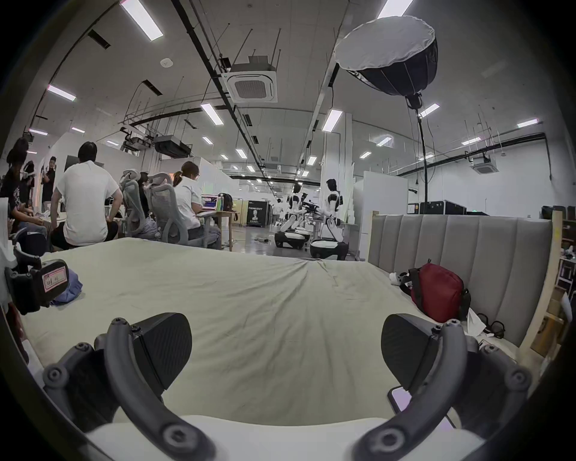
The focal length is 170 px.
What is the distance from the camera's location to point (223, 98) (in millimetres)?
3212

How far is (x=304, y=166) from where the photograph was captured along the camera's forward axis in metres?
7.859

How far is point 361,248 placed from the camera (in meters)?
3.067

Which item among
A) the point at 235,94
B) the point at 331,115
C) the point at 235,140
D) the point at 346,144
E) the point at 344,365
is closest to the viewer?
the point at 344,365

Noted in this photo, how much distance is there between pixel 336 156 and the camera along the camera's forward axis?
5.859 meters

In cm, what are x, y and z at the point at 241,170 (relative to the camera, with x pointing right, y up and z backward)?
(-234.6, 300.2, -803.5)

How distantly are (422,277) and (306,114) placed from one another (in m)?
7.090

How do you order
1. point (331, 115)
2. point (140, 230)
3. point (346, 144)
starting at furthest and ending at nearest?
1. point (346, 144)
2. point (331, 115)
3. point (140, 230)

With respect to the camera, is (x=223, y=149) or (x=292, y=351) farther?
(x=223, y=149)

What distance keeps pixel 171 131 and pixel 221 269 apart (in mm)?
8391

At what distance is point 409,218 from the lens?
2.448 feet

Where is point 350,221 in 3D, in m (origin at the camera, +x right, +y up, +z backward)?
(1.344, 0.192, -3.543)

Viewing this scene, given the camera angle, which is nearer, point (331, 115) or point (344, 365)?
point (344, 365)

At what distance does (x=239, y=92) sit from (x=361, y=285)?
3907mm

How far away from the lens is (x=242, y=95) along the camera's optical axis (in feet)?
9.119

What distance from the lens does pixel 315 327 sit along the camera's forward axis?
0.391 metres

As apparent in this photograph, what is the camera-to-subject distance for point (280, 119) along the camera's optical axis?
6.220 meters

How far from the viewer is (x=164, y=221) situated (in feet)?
4.179

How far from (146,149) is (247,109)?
4847 millimetres

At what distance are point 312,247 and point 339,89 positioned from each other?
5027 mm

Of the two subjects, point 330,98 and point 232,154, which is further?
point 232,154

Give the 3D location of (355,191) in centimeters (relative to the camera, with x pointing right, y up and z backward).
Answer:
(156.4, 91.6, -373.8)

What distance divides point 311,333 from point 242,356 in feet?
0.577
